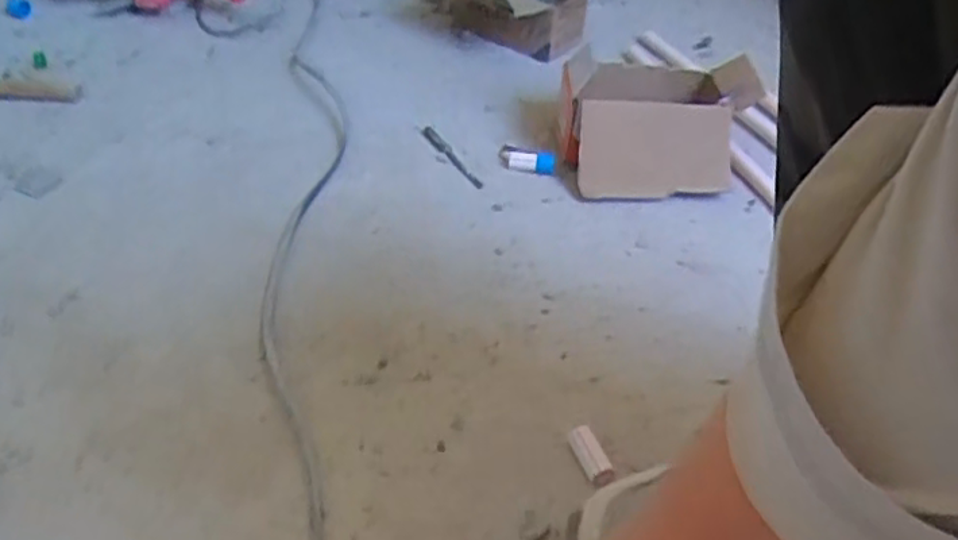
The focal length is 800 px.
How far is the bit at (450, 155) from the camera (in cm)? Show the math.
Edges: (423, 127), (482, 187)
Physical span: about 9.5 cm
Apparent span = sqrt((482 - 423)^2 + (187 - 127)^2) = 84 px
Depth = focal length * physical span / apparent span = 800 * 9.5 / 84 = 90.5 cm
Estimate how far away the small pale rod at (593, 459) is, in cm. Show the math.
Edges: (574, 427), (606, 483)
Physical span: about 4.9 cm
Apparent span = sqrt((606 - 574)^2 + (483 - 427)^2) = 64 px
Depth = focal length * physical span / apparent span = 800 * 4.9 / 64 = 61.3 cm
